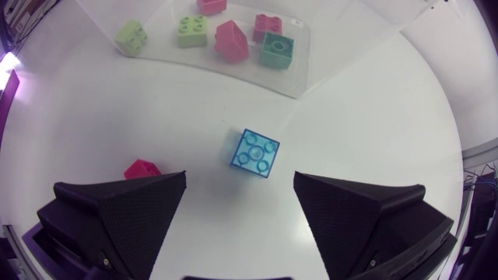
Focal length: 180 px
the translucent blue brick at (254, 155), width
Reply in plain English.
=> That'd be about 3.0 centimetres.
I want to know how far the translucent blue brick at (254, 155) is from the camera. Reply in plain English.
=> That's 13.8 centimetres.
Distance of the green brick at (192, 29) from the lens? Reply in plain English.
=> It's 11.3 centimetres away.
